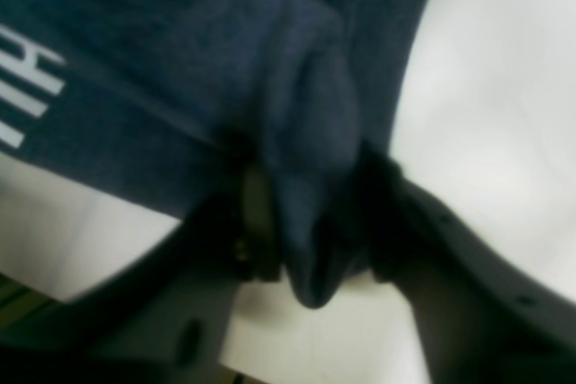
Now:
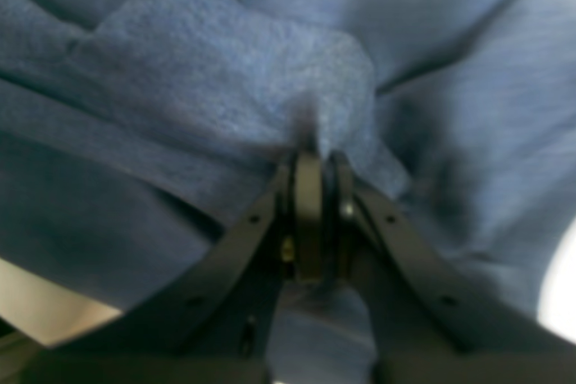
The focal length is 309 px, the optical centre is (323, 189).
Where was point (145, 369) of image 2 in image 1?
on the gripper
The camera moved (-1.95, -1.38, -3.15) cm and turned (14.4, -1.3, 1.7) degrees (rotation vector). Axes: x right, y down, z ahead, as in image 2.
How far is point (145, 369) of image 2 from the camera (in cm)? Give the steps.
Same point in image 1: it moves with the camera, so can't triangulate
Estimated depth: about 4.0 cm
